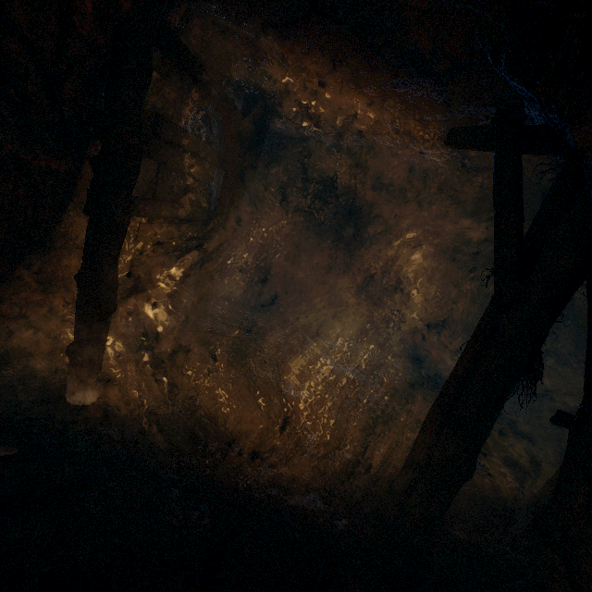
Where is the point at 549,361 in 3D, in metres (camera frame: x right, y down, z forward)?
(6.11, 1.57, 7.12)

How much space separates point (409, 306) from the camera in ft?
25.7

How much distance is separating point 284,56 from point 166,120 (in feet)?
5.33

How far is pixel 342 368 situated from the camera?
660cm

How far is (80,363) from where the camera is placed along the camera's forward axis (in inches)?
130

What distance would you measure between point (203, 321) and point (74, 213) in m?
3.31

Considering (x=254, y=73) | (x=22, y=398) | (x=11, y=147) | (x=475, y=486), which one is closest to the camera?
(x=11, y=147)

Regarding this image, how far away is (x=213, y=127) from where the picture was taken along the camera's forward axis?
5867 mm

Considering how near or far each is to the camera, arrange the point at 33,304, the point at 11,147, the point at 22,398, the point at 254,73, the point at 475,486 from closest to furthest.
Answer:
1. the point at 11,147
2. the point at 22,398
3. the point at 33,304
4. the point at 475,486
5. the point at 254,73

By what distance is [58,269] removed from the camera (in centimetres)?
368

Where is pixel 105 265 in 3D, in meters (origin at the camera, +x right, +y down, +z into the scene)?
(-1.95, -0.31, 3.03)

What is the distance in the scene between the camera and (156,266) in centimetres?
446

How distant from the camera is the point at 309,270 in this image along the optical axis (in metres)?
7.70

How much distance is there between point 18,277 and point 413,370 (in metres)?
7.95

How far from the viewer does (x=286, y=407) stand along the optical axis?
446 cm

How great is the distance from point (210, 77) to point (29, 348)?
4152 millimetres

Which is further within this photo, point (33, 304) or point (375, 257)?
point (375, 257)

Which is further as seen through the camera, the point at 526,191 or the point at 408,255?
the point at 408,255

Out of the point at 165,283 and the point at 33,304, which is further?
the point at 165,283

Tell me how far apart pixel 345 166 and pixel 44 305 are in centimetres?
615

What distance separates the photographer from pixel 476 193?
6102 millimetres

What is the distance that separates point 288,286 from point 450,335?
167 inches

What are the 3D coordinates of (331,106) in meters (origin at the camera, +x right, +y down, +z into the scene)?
(0.57, -3.03, 4.74)
